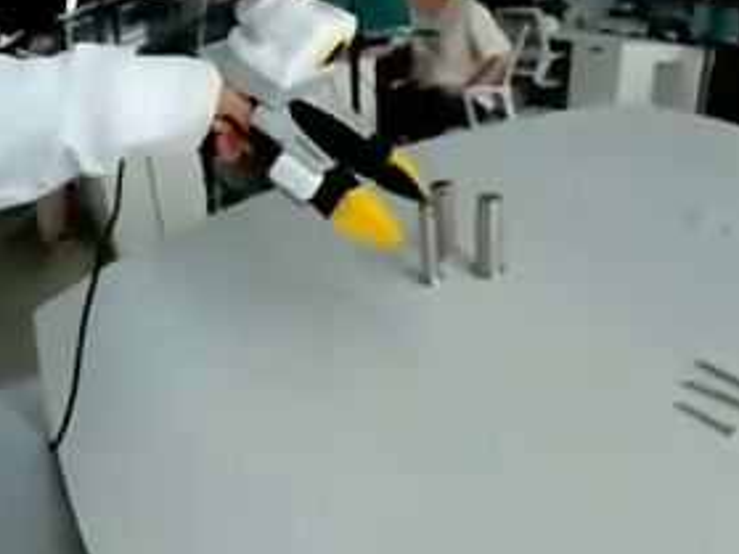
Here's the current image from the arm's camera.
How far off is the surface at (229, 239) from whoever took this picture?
Approx. 59.5 centimeters
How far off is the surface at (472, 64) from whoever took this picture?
Approx. 232.6 centimeters
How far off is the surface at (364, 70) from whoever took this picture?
Approx. 218.5 centimeters
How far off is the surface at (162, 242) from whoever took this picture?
Approx. 63.5 centimeters
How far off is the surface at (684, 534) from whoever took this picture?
Approx. 19.9 centimeters
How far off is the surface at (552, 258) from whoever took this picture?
Approx. 45.1 centimeters
